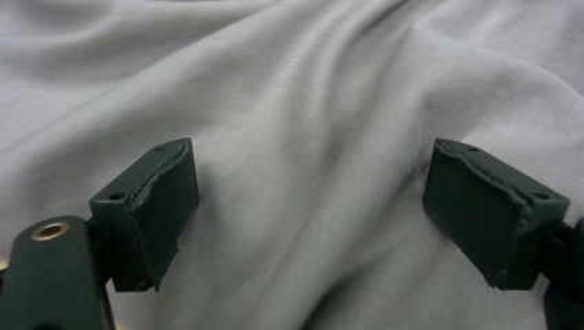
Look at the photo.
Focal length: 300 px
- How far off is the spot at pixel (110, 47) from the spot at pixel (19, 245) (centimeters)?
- My estimate is 10.6cm.
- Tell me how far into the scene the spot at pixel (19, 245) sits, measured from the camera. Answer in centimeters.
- Depth: 6.1cm.
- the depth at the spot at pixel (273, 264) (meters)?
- I'd estimate 0.102m.
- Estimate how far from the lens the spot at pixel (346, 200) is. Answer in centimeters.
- It's about 10.0cm away.
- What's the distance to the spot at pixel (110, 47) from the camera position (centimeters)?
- It's roughly 13.5cm from the lens.
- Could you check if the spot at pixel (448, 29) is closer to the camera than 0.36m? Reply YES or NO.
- YES
